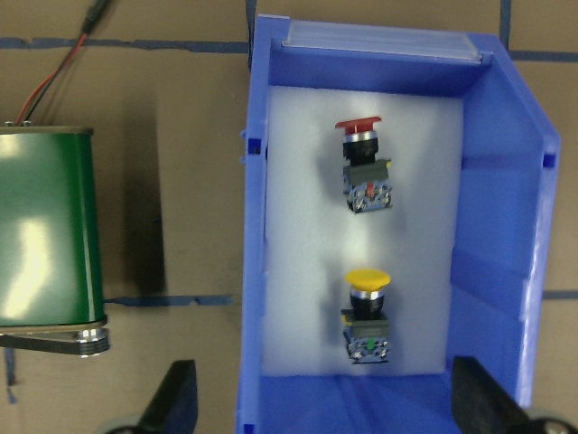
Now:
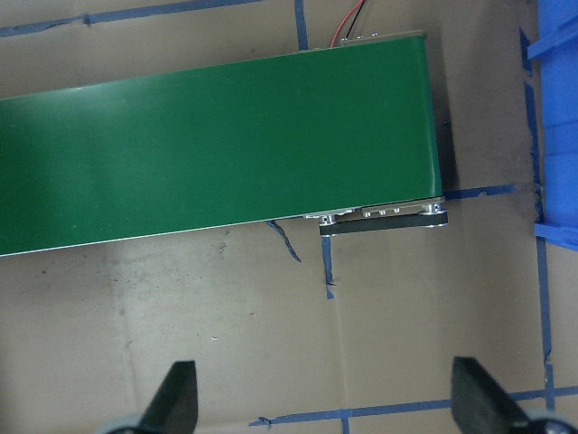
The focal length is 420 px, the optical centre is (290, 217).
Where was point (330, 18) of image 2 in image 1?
[24, 81]
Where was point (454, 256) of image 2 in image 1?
[158, 368]
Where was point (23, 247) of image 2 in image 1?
out of view
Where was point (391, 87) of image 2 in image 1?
[38, 189]
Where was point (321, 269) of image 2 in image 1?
[3, 369]
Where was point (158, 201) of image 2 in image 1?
out of view
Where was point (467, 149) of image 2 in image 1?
[178, 252]
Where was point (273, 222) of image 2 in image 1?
out of view
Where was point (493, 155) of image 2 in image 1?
[208, 262]
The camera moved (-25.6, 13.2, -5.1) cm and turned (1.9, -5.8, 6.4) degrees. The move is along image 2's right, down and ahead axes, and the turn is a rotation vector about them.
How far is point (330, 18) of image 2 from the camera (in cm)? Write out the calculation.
In image 1: (24, 81)
Lens distortion: small
Corrected for the turn = (24, 81) rotated by (-1.9, 5.8, -6.4) degrees = (71, 130)
Parallax in x = 71 − 330 = -259 px
Pixels from centre = 71 − 290 = -219 px
Depth = (focal length × move right − pixels from centre × move ahead) ÷ parallax = (420 × (-25.6) − (-219) × (-5.1)) ÷ (-259) = (-10752 − 1116.9) ÷ (-259) = -11868.9 ÷ (-259) = 45.8 cm
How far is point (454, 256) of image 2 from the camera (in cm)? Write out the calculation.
In image 1: (158, 368)
Lens distortion: small
Corrected for the turn = (158, 368) rotated by (-1.9, 5.8, -6.4) degrees = (220, 391)
Parallax in x = 220 − 454 = -234 px
Pixels from centre = 220 − 290 = -70 px
Depth = (focal length × move right − pixels from centre × move ahead) ÷ parallax = (420 × (-25.6) − (-70) × (-5.1)) ÷ (-234) = (-10752 − 357) ÷ (-234) = -11109 ÷ (-234) = 47.5 cm
